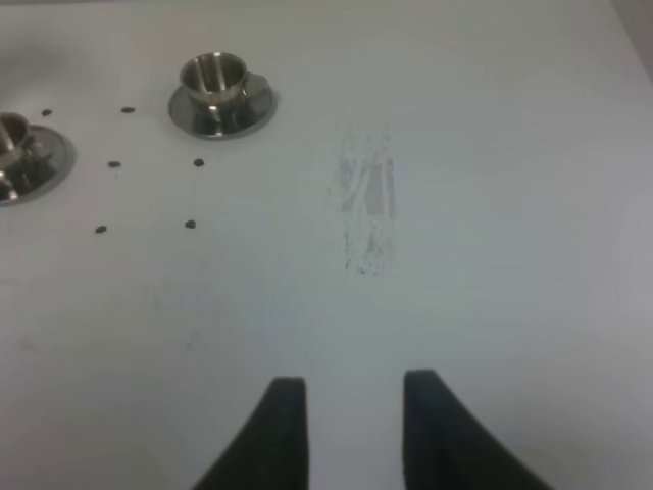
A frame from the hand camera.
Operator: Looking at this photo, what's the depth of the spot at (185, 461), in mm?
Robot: 355 millimetres
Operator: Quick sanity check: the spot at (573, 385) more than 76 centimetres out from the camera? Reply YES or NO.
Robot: NO
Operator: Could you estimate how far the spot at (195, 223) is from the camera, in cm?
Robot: 47.7 centimetres
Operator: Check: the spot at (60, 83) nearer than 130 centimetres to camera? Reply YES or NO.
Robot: YES
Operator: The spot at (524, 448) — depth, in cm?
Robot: 35.1 centimetres
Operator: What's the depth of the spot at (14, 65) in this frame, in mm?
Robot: 628 millimetres
